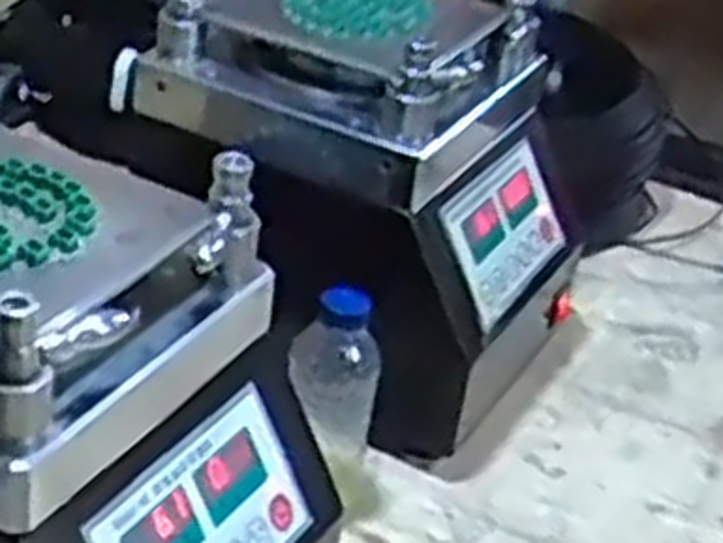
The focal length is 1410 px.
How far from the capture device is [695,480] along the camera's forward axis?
1.079 m

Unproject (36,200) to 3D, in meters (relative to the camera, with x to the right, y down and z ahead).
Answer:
(-0.165, -0.036, 0.710)

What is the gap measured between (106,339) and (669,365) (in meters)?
0.702

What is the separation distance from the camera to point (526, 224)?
105.5cm

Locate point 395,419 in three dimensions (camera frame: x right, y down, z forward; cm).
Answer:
(2.4, 10.7, 101.9)

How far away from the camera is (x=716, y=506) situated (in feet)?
3.444

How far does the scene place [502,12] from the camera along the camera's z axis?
1054 millimetres

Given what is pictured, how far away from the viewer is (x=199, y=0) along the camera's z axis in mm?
972

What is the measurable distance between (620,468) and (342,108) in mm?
363

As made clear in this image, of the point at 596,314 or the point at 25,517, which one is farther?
the point at 596,314

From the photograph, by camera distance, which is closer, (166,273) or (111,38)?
(166,273)

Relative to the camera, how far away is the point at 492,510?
1.004 m

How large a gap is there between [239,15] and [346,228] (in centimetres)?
17.3

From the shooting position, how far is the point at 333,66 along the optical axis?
38.11 inches

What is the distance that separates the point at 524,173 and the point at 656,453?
247 millimetres

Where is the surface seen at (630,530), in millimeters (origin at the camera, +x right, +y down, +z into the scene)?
(190, 184, 1017)

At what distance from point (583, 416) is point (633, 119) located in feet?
1.182

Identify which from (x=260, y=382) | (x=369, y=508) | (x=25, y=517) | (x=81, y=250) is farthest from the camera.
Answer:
(x=369, y=508)

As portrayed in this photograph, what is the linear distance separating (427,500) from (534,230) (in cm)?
21.7

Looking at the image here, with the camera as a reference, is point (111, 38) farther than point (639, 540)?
Yes

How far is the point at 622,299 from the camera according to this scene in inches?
50.71

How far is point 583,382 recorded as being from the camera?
1166mm

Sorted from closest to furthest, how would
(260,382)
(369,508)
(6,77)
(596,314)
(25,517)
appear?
(25,517) < (260,382) < (369,508) < (596,314) < (6,77)
